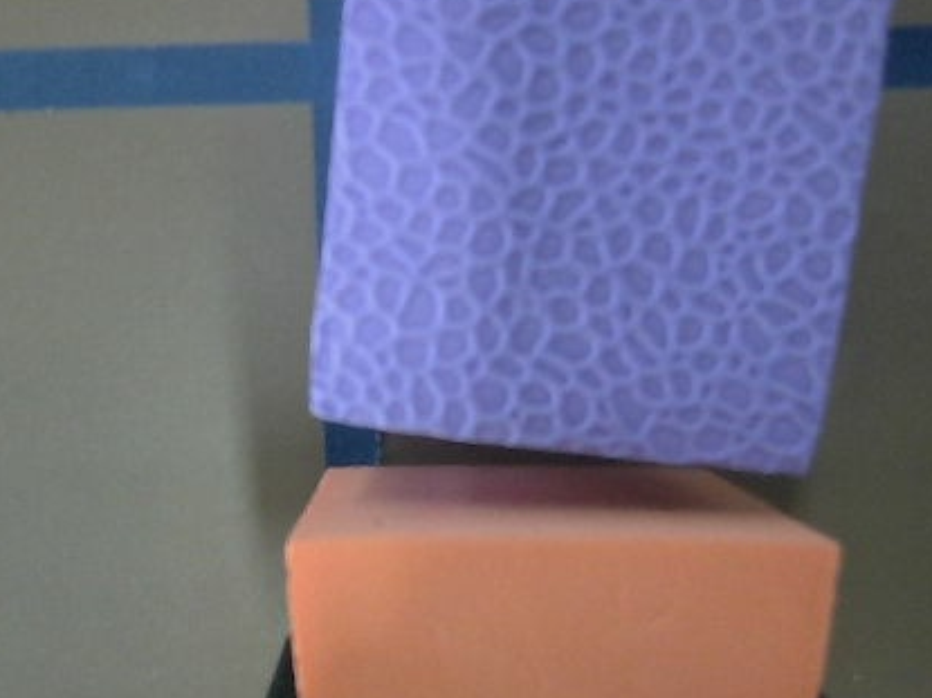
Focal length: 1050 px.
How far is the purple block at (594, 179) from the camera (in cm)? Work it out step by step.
Physical size ~ 5.7 cm
Endpoints: (332, 151), (859, 208)
Size in the image = sqrt((859 - 332)**2 + (208 - 151)**2) = 530 px
Depth = focal length * physical size / size in the image = 1050 * 5.7 / 530 = 11.3 cm
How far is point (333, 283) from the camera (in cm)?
11.6
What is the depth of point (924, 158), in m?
0.18
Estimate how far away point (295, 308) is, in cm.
18.2
